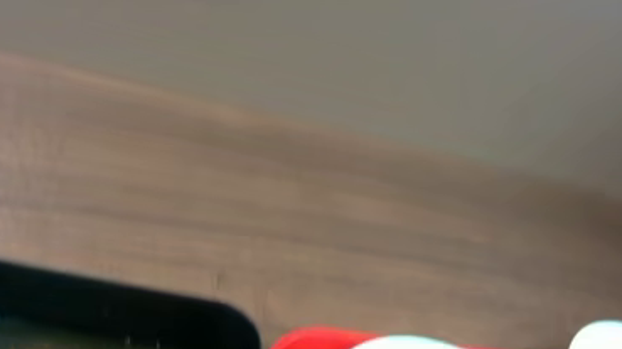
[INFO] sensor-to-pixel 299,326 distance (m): 0.372
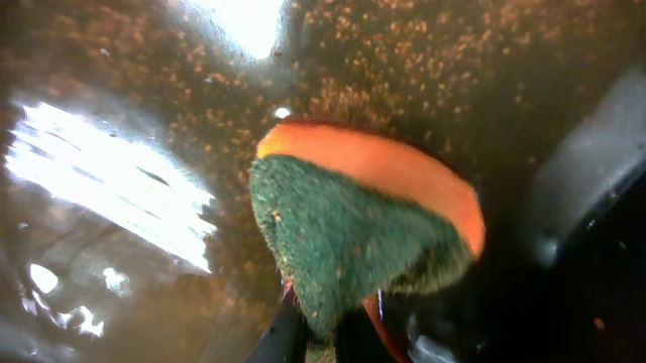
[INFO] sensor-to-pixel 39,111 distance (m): 0.091
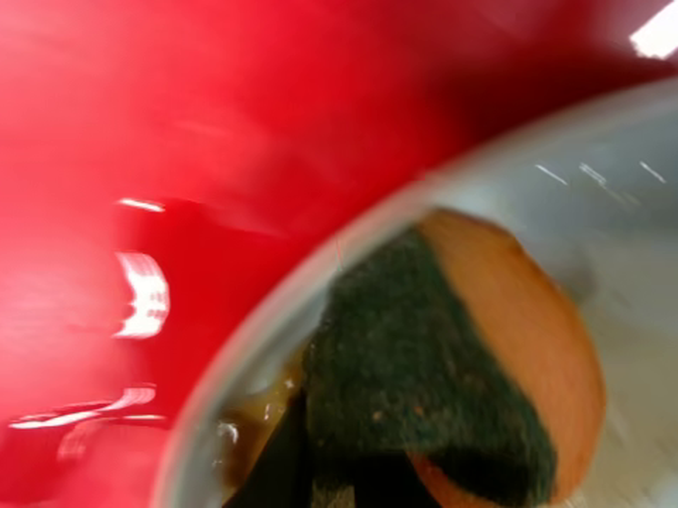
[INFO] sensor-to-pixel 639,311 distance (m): 0.091
